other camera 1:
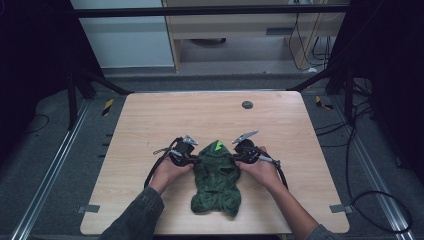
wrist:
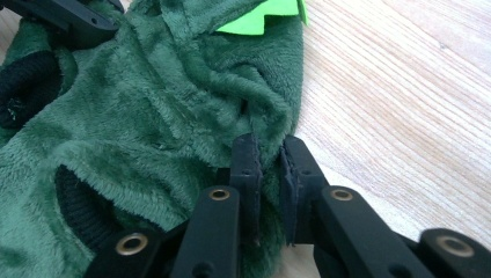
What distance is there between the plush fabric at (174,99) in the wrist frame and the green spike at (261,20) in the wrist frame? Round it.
5 centimeters
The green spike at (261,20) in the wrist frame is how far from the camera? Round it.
11 centimeters
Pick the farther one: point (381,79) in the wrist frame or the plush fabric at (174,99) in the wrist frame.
Point (381,79) in the wrist frame
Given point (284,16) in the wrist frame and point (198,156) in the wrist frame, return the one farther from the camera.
Point (284,16) in the wrist frame
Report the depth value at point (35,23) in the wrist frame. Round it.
12 centimeters
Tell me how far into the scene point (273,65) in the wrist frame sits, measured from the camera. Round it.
10 centimeters
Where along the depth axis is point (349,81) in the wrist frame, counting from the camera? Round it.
12 centimeters
